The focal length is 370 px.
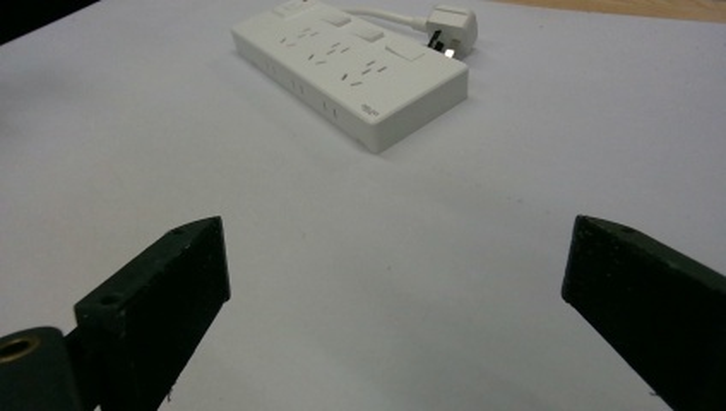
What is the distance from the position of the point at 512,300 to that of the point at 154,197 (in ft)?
0.723

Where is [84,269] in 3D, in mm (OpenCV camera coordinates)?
(-157, 37, 209)

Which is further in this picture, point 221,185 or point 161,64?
point 161,64

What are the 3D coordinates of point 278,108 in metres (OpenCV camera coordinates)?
(-0.065, -0.075, 0.289)

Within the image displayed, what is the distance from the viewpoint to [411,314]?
0.167 metres

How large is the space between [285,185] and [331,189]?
0.099ft

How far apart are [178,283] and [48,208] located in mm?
249

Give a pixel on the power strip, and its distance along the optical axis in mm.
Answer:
[351, 69], 264 mm

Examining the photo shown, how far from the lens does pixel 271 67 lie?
307mm

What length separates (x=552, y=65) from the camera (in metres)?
0.278

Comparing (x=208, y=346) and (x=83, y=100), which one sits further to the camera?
(x=83, y=100)

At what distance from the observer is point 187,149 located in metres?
0.270

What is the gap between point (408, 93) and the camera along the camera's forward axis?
0.235 m

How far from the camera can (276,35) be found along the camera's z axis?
31.9 centimetres

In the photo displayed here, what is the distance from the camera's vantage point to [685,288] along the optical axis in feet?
0.216

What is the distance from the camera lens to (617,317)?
8.1 centimetres

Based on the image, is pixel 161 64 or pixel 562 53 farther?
pixel 161 64

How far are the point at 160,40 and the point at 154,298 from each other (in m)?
0.440
